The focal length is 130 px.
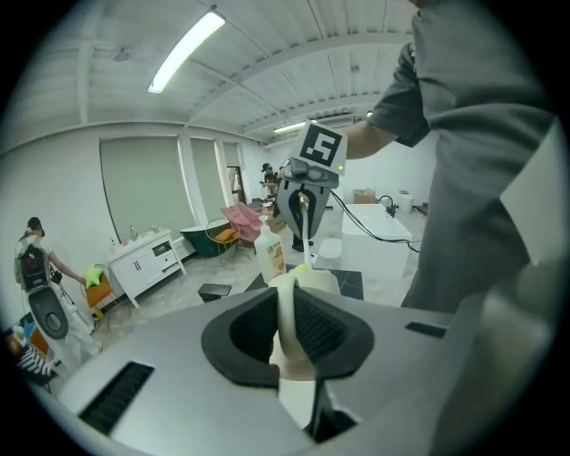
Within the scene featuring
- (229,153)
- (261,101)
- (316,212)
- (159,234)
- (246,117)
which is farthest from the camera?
(229,153)

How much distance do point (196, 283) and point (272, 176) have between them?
2966 mm

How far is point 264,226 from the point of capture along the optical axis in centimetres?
51.2

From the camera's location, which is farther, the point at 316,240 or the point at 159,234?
the point at 316,240

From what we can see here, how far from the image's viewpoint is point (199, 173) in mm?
2697

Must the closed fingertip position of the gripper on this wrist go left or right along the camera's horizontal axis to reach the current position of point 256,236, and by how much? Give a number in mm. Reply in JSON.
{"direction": "left", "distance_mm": 474}

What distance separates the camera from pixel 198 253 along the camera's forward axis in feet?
8.418

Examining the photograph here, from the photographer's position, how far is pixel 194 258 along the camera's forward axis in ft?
7.800

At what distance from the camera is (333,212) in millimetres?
4315

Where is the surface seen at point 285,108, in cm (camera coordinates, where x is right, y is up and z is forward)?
(7.4, 271.8, 258.6)

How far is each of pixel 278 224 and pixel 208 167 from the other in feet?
7.291

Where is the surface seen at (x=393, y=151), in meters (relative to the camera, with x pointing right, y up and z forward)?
(3.407, 2.189, 3.116)

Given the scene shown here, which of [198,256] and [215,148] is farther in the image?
[215,148]

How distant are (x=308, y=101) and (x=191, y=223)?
148.43 inches

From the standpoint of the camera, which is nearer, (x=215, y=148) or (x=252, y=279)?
(x=252, y=279)

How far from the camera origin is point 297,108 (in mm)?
2578

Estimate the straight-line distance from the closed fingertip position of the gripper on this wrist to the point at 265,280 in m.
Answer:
0.502

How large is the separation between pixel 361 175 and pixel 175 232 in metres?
5.243

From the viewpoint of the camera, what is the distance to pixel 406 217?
114.57 inches

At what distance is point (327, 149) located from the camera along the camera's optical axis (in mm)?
171

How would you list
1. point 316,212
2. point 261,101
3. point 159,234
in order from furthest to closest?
1. point 261,101
2. point 159,234
3. point 316,212

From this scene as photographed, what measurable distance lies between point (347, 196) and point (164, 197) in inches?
197.27

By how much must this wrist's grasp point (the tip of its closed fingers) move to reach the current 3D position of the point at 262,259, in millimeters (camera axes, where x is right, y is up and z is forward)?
(-88, -93, 407)

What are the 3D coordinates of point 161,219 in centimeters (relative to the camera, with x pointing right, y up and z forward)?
(-227.0, 6.2, 200.9)

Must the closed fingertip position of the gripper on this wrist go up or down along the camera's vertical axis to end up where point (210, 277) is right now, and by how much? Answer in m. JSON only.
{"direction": "down", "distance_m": 0.781}

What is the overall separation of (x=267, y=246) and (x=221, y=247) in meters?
2.260

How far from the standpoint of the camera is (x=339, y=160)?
0.577 feet
